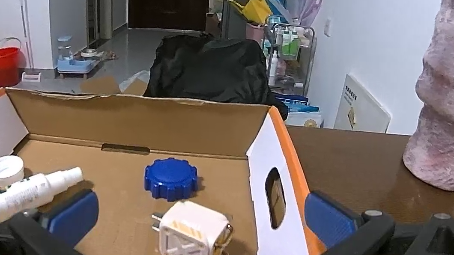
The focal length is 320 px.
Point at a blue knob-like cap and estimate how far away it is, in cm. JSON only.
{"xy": [169, 178], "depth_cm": 29.7}
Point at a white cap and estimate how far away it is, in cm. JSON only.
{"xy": [5, 170], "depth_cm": 28.1}
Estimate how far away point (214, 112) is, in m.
0.340
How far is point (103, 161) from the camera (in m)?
0.342
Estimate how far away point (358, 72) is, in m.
1.175
